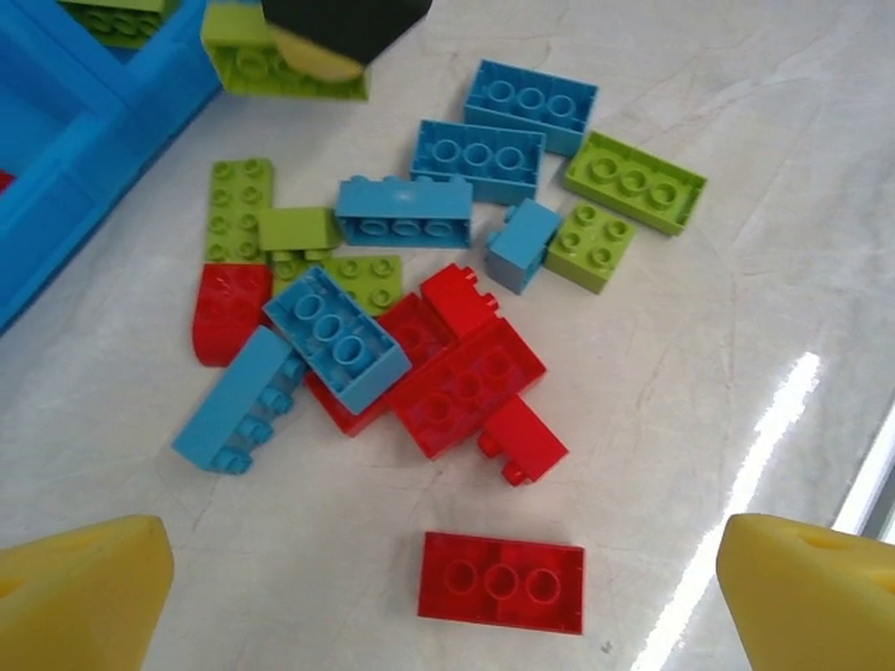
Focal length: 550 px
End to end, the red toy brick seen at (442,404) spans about 0.062 m.
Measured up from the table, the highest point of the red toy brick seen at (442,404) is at 0.024 m.
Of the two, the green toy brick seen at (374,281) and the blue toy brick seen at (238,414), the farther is the green toy brick.
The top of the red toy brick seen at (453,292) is 0.030 m above the table.
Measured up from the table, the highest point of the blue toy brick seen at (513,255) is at 0.031 m.
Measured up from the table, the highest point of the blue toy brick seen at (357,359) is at 0.046 m.
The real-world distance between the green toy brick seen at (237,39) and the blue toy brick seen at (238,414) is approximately 0.148 m.
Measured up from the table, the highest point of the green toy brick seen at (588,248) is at 0.024 m.
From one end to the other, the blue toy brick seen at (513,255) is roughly 0.040 m.
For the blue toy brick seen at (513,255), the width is 0.024 m.
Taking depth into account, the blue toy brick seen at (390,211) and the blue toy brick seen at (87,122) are 0.146 m apart.
